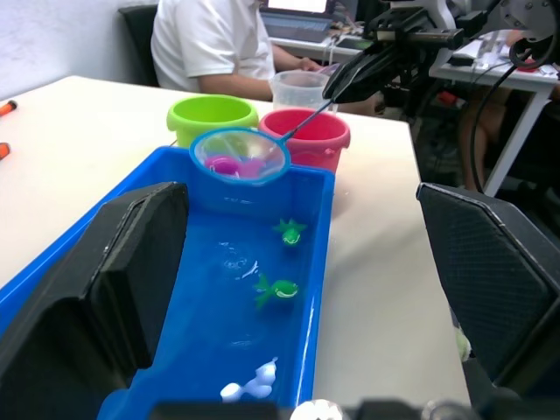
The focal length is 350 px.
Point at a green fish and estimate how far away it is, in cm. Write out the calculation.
Position in the image: (283, 289)
Edges: (259, 291), (298, 286)
Size in pixels = √((298 − 259)² + (291 − 286)²) = 39 px
Actual size ≈ 3.4 cm
Depth = focal length × actual size / size in pixels = 350 × 3.4 / 39 = 30.5 cm
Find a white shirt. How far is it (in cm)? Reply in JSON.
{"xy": [203, 37], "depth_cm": 87.0}
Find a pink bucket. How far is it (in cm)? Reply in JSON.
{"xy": [316, 146], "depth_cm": 35.2}
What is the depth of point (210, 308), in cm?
28.5
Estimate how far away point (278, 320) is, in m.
0.28
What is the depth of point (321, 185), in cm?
33.6
